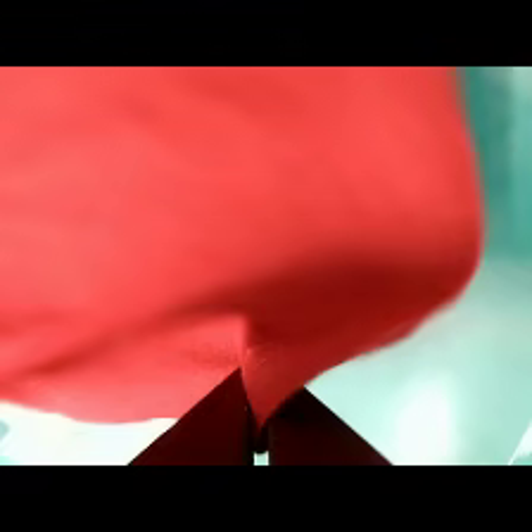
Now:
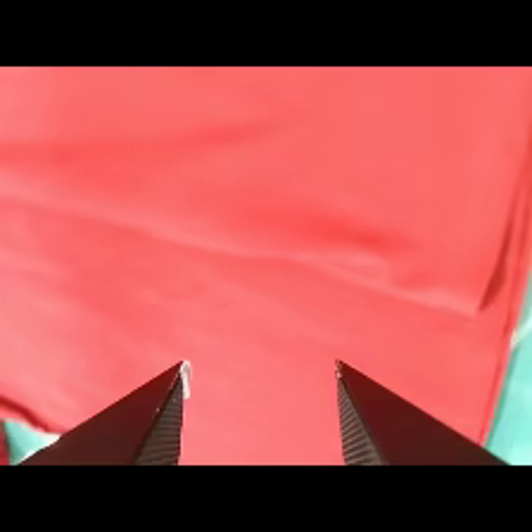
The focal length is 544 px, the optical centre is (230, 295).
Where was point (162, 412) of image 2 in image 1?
on the gripper
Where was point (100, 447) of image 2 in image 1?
on the gripper
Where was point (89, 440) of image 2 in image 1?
on the gripper
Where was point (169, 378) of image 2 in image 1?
on the gripper
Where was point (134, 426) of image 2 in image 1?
on the gripper
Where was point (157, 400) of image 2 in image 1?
on the gripper
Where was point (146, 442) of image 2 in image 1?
on the gripper
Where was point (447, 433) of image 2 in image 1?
on the gripper
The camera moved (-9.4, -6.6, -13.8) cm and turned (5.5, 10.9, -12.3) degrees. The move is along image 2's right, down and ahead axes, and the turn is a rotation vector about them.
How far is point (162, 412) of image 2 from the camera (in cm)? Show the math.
In image 1: it moves with the camera, so can't triangulate
Depth by eye ≈ 13.7 cm
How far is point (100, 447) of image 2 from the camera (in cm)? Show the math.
In image 1: it moves with the camera, so can't triangulate
Depth by eye ≈ 11.1 cm
